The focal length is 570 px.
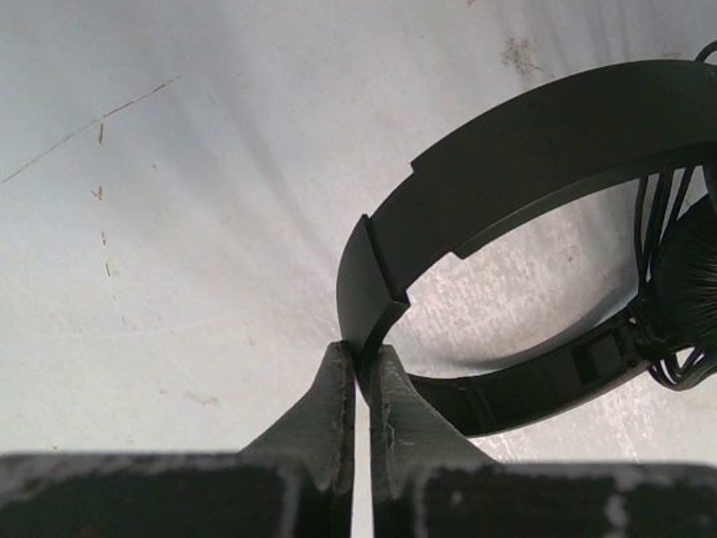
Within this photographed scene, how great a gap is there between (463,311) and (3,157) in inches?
6.55

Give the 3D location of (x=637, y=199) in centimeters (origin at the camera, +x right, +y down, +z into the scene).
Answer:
(10.7, -2.6, 21.4)

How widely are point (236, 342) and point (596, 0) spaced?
0.172 metres

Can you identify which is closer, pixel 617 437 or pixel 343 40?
pixel 343 40

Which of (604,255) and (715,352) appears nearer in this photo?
(715,352)

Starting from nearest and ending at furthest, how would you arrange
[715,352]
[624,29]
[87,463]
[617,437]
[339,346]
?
1. [87,463]
2. [339,346]
3. [715,352]
4. [624,29]
5. [617,437]

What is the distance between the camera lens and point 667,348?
0.204 m

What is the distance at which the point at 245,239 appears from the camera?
0.200 m

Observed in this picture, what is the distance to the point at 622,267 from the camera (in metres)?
0.226

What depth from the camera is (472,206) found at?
105 mm

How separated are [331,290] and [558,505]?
0.181 metres

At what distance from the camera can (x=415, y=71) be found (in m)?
0.187

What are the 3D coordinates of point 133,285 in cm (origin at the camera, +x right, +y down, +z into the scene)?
(-7.9, 0.6, 20.0)

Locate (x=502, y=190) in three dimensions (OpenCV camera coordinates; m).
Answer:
(0.026, -0.014, 0.104)

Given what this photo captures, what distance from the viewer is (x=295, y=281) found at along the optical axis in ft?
0.684

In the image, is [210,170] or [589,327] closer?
[210,170]

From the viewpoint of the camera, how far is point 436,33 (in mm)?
183

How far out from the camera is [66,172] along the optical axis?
183mm

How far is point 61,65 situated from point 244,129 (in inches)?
2.20

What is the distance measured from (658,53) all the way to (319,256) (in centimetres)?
13.8

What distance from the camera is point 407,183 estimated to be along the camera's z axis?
11.5 cm

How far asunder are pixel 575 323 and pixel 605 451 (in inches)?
2.99

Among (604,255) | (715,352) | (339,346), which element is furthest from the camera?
(604,255)
